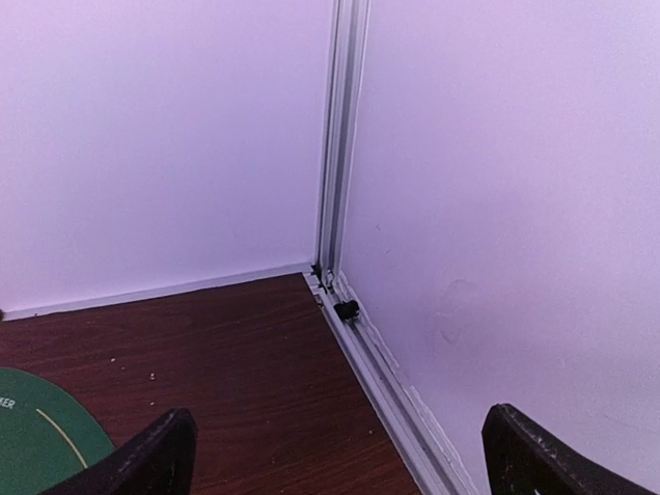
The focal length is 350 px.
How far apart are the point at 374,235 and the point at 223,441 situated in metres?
0.277

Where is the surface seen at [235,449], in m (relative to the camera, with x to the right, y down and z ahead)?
(-0.089, 0.189, 0.284)

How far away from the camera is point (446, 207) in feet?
0.924

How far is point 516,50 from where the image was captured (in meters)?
0.179

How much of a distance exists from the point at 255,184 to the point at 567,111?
357 millimetres

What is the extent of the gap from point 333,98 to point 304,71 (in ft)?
0.156

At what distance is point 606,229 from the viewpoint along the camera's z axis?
150 millimetres

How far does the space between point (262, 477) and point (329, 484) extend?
2.37 inches

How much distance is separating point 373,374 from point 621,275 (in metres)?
0.306

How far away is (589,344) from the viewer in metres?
0.166

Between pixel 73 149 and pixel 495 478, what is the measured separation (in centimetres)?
45.1

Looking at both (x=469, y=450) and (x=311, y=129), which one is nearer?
(x=469, y=450)

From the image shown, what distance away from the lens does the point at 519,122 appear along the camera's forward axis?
7.65 inches

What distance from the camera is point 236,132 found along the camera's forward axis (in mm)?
387

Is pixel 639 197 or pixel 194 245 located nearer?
pixel 639 197

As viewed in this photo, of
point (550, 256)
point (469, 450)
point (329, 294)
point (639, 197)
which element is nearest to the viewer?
point (639, 197)

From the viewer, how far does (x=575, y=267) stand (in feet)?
0.568

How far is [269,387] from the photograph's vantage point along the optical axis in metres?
0.349

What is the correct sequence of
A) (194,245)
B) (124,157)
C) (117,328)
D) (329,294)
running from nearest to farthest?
(124,157) → (117,328) → (194,245) → (329,294)

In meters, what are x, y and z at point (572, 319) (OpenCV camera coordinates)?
(0.149, 0.044, 0.178)

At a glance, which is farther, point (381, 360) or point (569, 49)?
point (381, 360)

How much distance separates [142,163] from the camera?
14.22 inches

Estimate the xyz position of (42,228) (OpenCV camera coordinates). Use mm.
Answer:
(-364, -23, 341)
